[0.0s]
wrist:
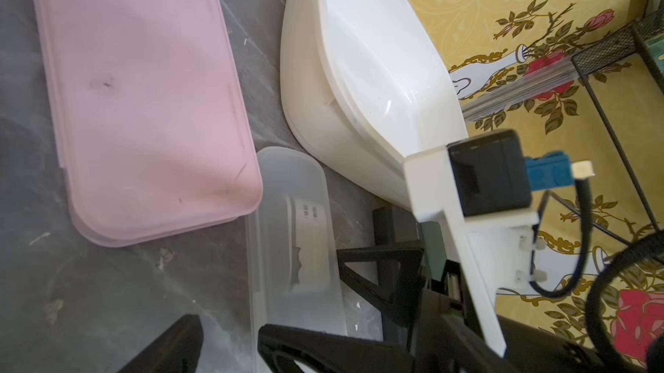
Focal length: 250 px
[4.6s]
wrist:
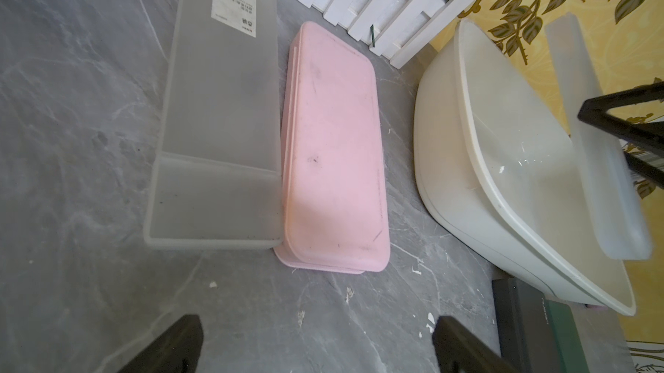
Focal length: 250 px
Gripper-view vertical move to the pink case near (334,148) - up
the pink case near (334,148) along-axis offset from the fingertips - 119 mm
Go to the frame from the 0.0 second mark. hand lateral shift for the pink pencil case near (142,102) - left by 88 mm
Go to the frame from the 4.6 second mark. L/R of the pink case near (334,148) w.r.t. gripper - right
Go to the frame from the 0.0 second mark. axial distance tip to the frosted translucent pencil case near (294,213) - 116 mm
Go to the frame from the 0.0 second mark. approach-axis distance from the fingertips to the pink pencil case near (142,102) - 70 mm
